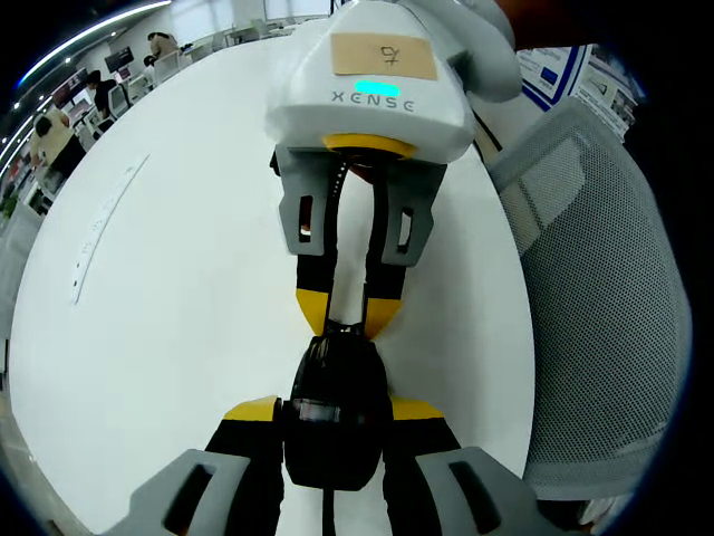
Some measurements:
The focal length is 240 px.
At what distance from the camera does the case seen at (336, 419) appear in inches? Answer in a sentence. The z-distance from the camera to the case seen at (336, 419) is 3.1 in.
What's the distance to point (180, 446) from the camera position in inches? Answer in a sentence. From the lens, point (180, 446) is about 5.3 in away.
Would you say point (319, 307) or point (181, 188) is farther from the camera? Answer in a sentence. In this photo, of point (319, 307) and point (181, 188), the more distant one is point (181, 188).
